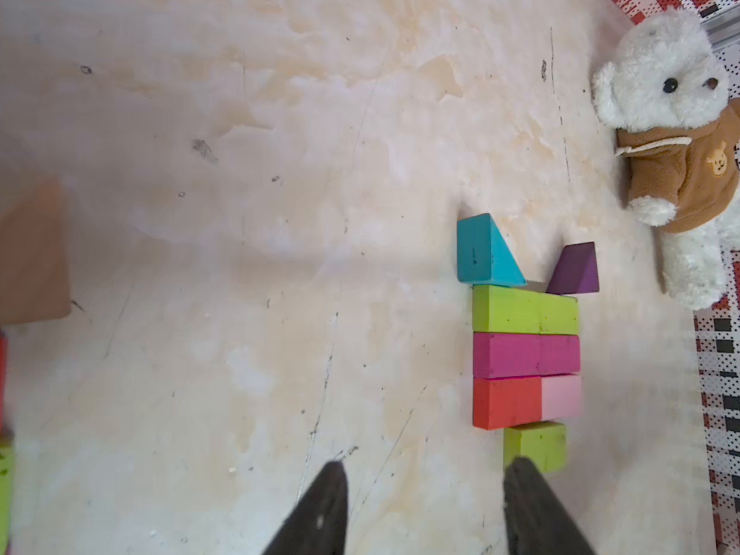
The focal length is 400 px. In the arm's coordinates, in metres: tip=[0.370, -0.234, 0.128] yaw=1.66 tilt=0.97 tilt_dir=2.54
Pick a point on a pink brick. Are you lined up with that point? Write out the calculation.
Pink brick: pixel (559, 386)
Where the gripper would land, going straight down: (251, 422)
Gap right in the picture ≈ 0.231 m
Gap up in the picture ≈ 0.001 m
Picture right, in the arm's axes = (cos(yaw), sin(yaw)) = (cos(1.66), sin(1.66)) = (-0.089, 0.996)
Picture up, in the arm's axes = (-sin(yaw), cos(yaw)) = (-0.996, -0.089)
Move = gap right × picture right + gap up × picture up = 0.231 × (-0.089, 0.996) + 0.001 × (-0.996, -0.089) = (-0.022, 0.230) m
Target = tip + move = (0.370, -0.234) + (-0.022, 0.230) = (0.348, -0.004) m
Length of the move = √((-0.022)² + 0.230²) = 0.231 m
Lined up (within 0.02 m)? 0.231 ≥ 0.02, so no
